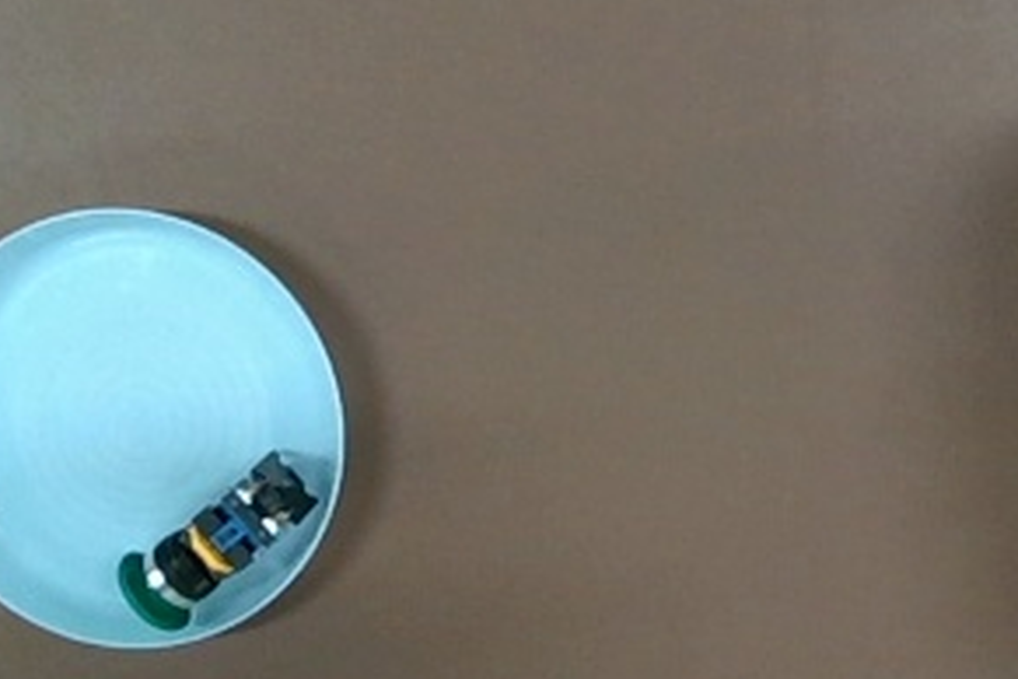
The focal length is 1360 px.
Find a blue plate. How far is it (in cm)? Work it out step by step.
Location: (117, 358)
Edge pixels: (125, 211), (125, 645)
Span in the image = 645 - 211 = 434 px
True span: about 18.3 cm
Depth = focal length * true span / span in the image = 1360 * 18.3 / 434 = 57.3 cm
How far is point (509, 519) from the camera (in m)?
0.575
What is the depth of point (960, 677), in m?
0.572
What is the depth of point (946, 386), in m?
0.559
